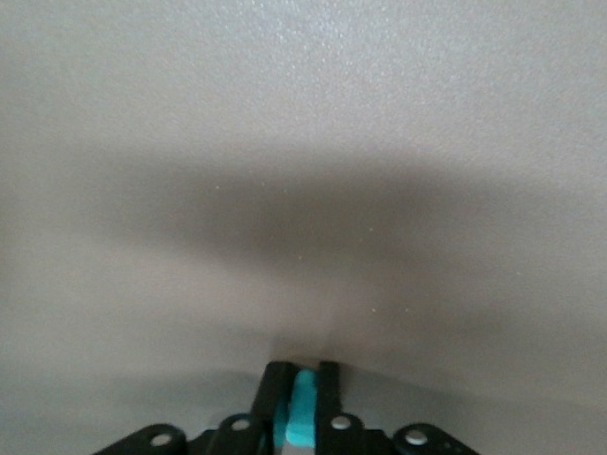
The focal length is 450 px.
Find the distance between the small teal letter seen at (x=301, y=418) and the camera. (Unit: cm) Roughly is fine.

roughly 14 centimeters

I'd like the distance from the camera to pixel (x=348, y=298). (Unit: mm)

roughly 148 millimeters

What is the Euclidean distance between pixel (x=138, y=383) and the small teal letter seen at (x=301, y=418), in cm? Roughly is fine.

roughly 6 centimeters

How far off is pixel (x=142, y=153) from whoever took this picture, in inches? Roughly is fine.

roughly 6 inches

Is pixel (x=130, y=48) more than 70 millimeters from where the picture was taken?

yep

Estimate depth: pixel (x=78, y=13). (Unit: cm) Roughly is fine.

roughly 13 centimeters

